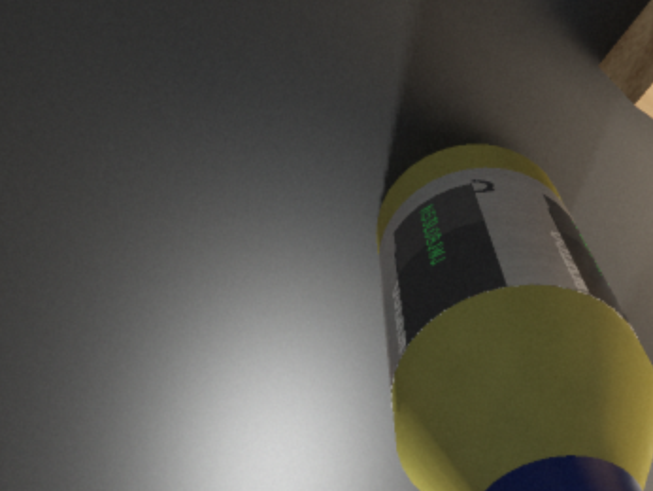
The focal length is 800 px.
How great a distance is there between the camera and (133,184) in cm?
21.3

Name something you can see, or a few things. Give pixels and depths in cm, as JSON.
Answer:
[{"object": "bottle", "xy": [519, 393], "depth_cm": 13.2}]

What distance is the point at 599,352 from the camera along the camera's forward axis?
5.37 inches

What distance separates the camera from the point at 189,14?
0.627 ft

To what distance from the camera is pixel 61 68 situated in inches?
7.80

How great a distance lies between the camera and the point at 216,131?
0.675ft

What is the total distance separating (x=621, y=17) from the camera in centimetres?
19.0

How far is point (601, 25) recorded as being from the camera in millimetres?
191
